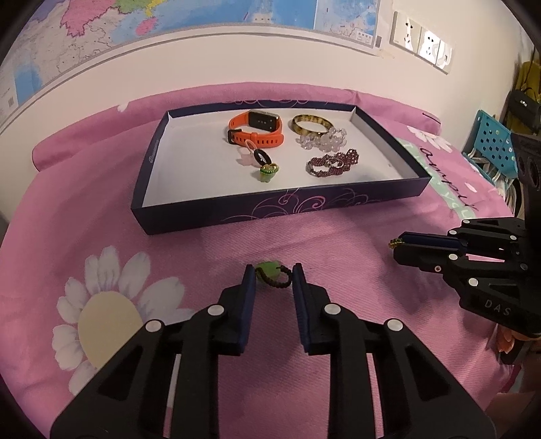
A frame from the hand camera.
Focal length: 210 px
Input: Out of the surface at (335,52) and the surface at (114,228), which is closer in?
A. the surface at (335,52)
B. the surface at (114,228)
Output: B
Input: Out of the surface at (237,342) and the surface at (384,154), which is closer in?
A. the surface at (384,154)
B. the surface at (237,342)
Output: B
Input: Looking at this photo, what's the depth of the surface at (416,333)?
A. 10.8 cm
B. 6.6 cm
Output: A
